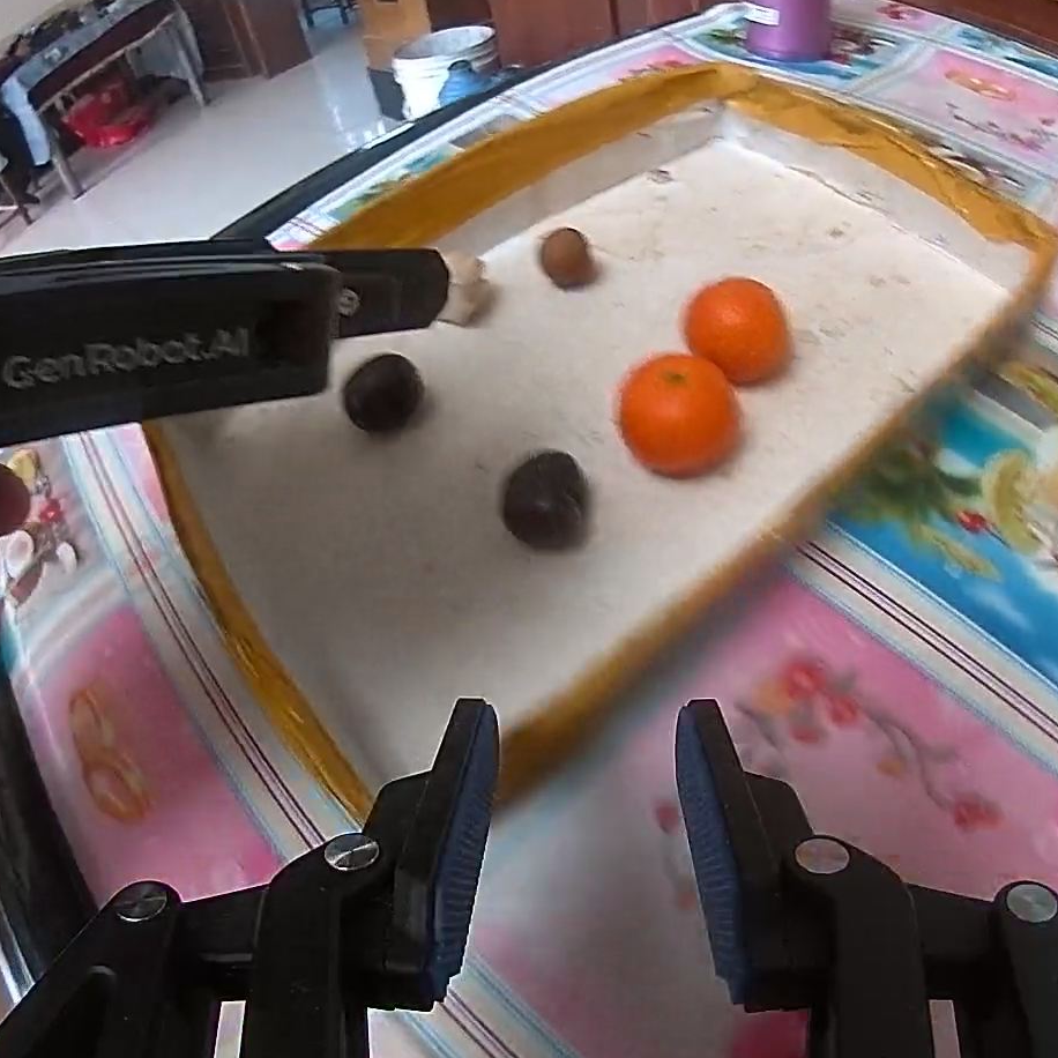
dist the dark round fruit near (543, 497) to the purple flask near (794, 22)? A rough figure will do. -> 41 cm
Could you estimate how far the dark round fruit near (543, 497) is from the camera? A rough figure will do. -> 19 cm
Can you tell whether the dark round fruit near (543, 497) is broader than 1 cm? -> yes
